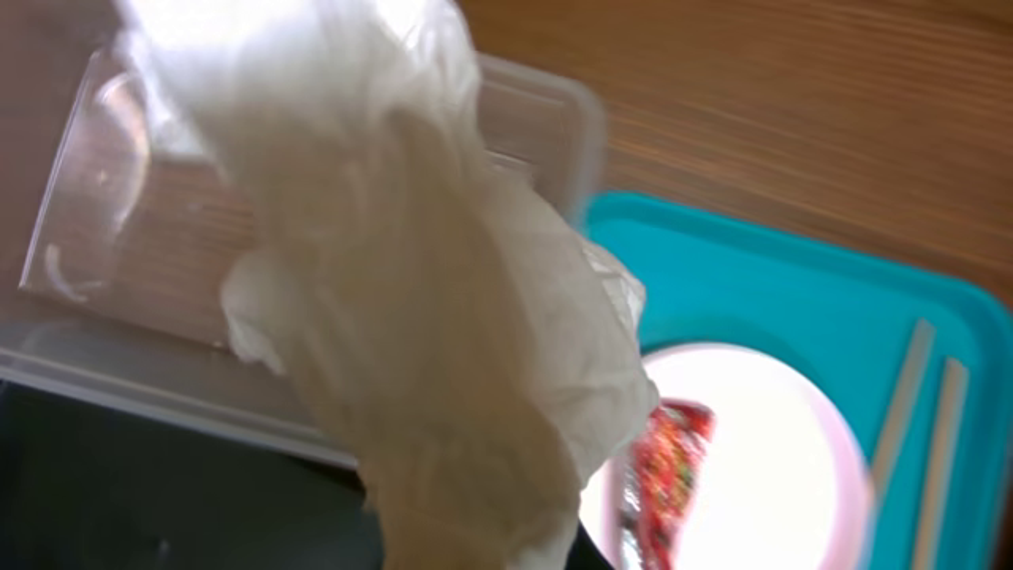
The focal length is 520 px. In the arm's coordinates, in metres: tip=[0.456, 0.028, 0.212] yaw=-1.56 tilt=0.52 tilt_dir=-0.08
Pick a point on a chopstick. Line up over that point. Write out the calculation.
Chopstick: at (955, 374)
Going straight down, the gripper lands at: (487, 364)
Error right in the picture ≈ 0.300 m
Error up in the picture ≈ -0.004 m
Picture right, in the arm's axes = (cos(yaw), sin(yaw)) = (cos(-1.56), sin(-1.56)) = (0.011, -1.000)
Picture up, in the arm's axes = (-sin(yaw), cos(yaw)) = (1.000, 0.011)
Move = error right * picture right + error up * picture up = 0.300 * (0.011, -1.000) + (-0.004) * (1.000, 0.011) = (-0.001, -0.300) m
Goal = tip + move = (0.456, 0.028) + (-0.001, -0.300) = (0.455, -0.272) m
Length of the move = sqrt((-0.001)^2 + (-0.300)^2) = 0.300 m
Lined up already (within 0.02 m)? 0.300 >= 0.02, so no
